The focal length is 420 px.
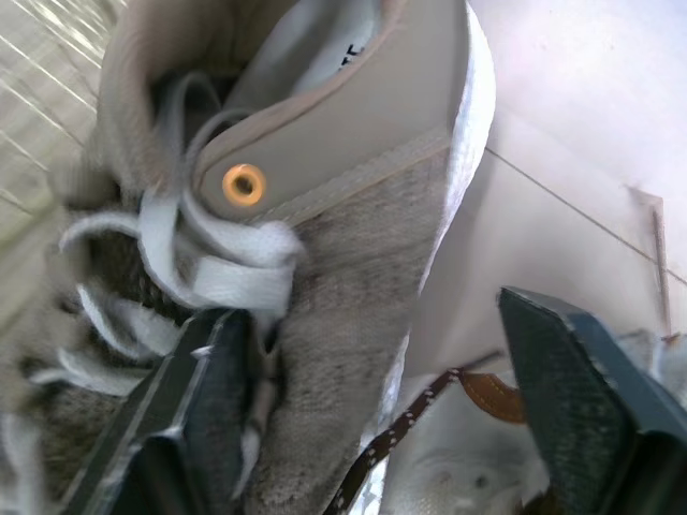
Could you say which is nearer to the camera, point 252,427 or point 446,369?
point 252,427

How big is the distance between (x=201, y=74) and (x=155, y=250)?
0.127ft

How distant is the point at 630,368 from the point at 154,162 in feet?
0.288

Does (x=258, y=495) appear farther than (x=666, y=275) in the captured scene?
No

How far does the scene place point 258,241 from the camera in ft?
0.266

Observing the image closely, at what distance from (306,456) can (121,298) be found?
0.050m

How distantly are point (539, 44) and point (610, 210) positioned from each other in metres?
0.075

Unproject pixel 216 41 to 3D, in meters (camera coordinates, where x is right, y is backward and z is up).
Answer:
(-0.028, -0.091, 0.048)

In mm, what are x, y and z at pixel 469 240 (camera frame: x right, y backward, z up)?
(45, -150, 7)

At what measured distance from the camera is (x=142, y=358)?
86 millimetres

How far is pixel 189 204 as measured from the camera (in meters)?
0.078

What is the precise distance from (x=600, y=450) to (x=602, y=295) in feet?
0.330

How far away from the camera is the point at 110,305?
0.083 meters

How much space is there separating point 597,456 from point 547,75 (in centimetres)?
15.4

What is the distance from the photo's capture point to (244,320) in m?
0.088

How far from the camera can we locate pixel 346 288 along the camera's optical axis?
0.088 meters

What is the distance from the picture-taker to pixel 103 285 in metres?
0.083

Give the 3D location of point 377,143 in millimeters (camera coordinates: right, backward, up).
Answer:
(7, -85, 24)

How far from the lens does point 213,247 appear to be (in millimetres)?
82

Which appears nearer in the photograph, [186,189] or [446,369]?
[186,189]

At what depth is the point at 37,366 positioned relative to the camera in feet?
0.272
